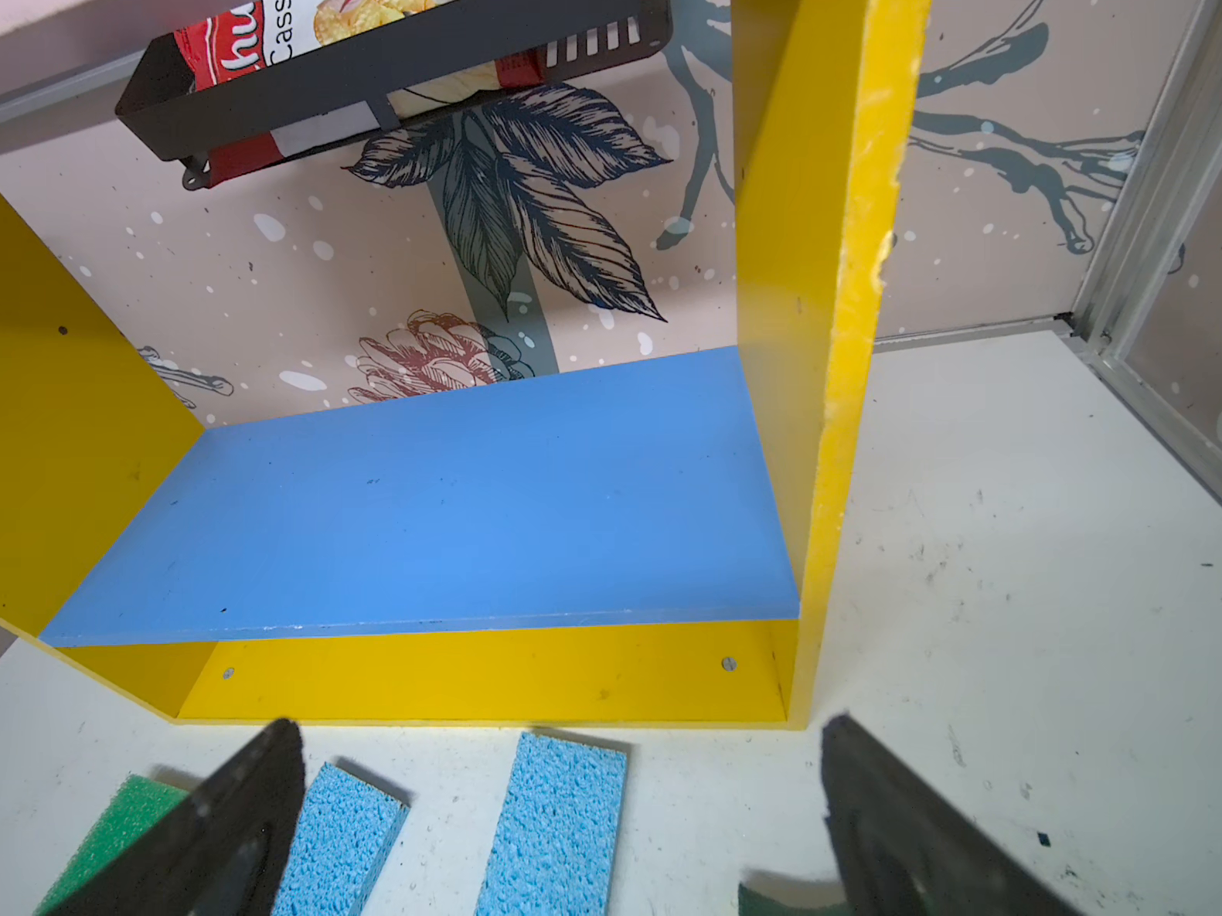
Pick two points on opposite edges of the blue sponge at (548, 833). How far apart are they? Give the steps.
True span: about 7.2 cm
Opposite edges: (499, 823), (613, 846)
Span in the image = sqrt((613 - 499)^2 + (846 - 823)^2) = 116 px
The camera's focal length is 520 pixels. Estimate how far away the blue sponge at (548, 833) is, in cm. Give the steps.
Depth = focal length * true span / span in the image = 520 * 7.2 / 116 = 32.3 cm
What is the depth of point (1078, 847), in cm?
26.7
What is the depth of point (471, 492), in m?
0.35
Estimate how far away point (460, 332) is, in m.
0.66
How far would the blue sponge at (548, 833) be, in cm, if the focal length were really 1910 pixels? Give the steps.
Depth = focal length * true span / span in the image = 1910 * 7.2 / 116 = 118.6 cm
